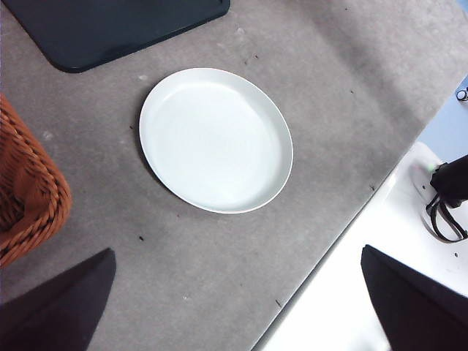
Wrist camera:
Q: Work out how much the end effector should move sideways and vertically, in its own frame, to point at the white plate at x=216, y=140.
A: Left: 2.9 centimeters; down: 2.8 centimeters.
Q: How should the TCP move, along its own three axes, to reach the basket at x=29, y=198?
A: Left: 17.3 centimeters; down: 4.2 centimeters; forward: 14.4 centimeters.
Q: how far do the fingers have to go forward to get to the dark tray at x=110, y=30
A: About 32.6 centimeters.
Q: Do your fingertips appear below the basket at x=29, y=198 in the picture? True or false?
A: True.
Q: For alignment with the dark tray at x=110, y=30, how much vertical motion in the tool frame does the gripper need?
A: Up: 9.4 centimeters.
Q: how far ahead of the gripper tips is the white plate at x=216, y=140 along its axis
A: About 28.4 centimeters.
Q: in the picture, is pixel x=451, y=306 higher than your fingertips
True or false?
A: False.
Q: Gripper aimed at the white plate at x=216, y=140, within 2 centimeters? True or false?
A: False.
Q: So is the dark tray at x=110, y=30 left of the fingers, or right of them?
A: Left.
